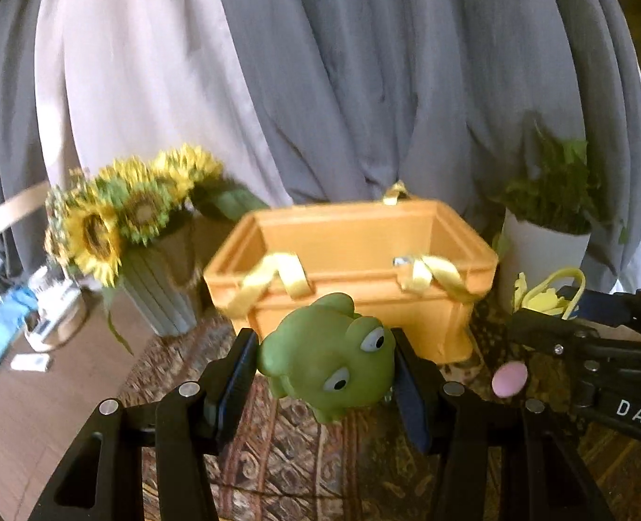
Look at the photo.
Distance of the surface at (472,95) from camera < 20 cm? nope
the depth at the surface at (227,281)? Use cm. about 25.9 cm
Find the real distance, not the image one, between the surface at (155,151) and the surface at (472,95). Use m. about 0.555 m
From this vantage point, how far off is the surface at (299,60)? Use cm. about 32.2 cm
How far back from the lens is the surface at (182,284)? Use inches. about 14.5 in
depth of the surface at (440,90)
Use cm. about 30.8 cm
